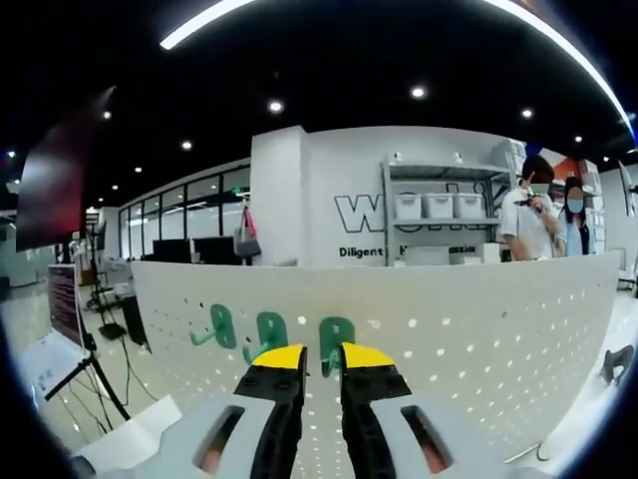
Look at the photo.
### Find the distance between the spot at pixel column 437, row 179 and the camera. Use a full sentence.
Relative to the camera, the spot at pixel column 437, row 179 sits at a depth of 7.2 feet.

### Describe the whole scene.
A gripper with yellow-tipped fingers faces a white panel full of holes, with three green hooks mounted on it. Behind the panel is a modern office with a dark ceiling, a metal shelf holding white bins, and large lettering on a white wall. Two people stand on the right, and a screen and a stand are on the left.

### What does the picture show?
A wide-angle view of a gripper in front of a white perforated panel with green hooks, in an office with two people in the background.

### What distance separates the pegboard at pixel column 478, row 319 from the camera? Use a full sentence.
The range from the camera to the pegboard at pixel column 478, row 319 is 0.4 feet.

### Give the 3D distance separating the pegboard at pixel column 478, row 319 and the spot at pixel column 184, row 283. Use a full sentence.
The spot at pixel column 184, row 283 lies at a distance from the pegboard at pixel column 478, row 319 of about 0.8 feet.

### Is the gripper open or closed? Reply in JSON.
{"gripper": "open"}

